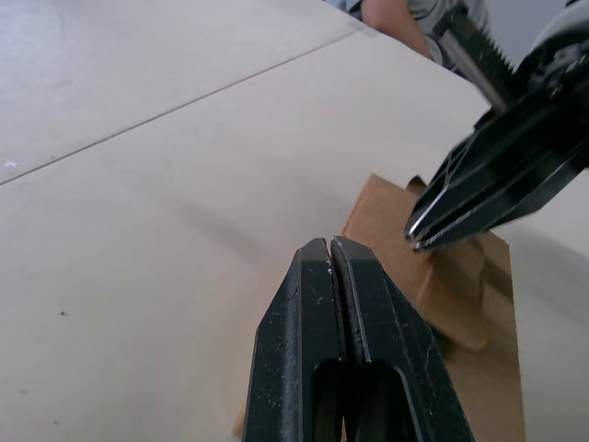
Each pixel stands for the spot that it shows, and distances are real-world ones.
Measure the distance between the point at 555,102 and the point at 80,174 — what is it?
0.699 feet

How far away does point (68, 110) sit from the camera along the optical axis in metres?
0.226

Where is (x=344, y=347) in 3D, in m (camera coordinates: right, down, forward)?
(0.008, 0.021, 0.059)

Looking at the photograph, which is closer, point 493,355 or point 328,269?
point 328,269

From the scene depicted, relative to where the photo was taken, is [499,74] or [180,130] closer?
[499,74]

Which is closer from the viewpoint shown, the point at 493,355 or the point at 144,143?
the point at 493,355

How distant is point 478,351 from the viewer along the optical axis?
110 mm

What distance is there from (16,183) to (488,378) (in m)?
0.219

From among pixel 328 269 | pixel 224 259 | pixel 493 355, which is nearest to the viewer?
pixel 328 269

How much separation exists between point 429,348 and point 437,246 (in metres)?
0.052

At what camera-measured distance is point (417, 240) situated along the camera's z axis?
0.108 metres

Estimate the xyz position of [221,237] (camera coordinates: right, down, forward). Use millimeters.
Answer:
(-38, 9, 189)

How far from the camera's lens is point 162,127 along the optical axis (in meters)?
0.242

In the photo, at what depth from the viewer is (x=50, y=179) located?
0.184 m

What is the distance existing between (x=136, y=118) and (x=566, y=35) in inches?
9.21

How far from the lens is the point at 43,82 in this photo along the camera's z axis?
0.790ft

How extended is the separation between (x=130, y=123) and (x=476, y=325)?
0.227 m

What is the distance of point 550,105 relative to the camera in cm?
11.8

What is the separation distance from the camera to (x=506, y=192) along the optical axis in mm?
112

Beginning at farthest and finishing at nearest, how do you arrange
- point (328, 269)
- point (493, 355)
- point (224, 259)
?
point (224, 259) → point (493, 355) → point (328, 269)

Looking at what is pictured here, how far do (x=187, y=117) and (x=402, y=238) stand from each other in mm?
189

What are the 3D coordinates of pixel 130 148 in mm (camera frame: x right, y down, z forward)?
(-98, -43, 217)

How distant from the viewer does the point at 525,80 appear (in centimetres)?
13.8
